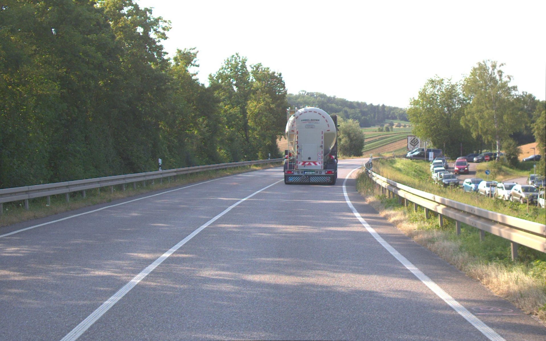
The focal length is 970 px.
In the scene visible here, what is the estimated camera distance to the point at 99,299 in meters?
10.4

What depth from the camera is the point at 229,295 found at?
10.8 m

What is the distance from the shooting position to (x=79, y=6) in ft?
113

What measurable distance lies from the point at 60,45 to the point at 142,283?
2695cm

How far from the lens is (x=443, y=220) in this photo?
2009 centimetres

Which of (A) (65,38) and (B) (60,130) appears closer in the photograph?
(A) (65,38)

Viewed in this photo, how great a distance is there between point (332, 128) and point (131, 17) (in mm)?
10873

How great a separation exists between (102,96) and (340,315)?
35619 mm

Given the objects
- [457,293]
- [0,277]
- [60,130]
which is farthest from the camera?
[60,130]

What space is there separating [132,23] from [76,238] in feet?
91.7

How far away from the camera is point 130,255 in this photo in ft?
49.0

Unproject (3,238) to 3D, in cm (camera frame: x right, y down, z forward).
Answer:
(-483, 129, 1757)

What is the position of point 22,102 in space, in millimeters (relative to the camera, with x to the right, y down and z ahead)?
(-8443, -2189, 33148)

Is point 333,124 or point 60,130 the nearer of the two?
point 60,130

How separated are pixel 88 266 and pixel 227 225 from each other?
8226mm

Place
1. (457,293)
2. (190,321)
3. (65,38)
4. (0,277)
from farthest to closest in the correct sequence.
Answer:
(65,38) → (0,277) → (457,293) → (190,321)

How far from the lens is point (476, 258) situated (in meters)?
13.8

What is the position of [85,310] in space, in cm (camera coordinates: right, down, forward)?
(-184, 141, 964)

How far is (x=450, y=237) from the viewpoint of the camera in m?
17.1

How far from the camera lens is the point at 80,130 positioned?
4164cm

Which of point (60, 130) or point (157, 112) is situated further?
point (157, 112)

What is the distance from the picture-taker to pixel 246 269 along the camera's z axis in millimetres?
13377

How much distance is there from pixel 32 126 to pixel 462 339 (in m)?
28.3
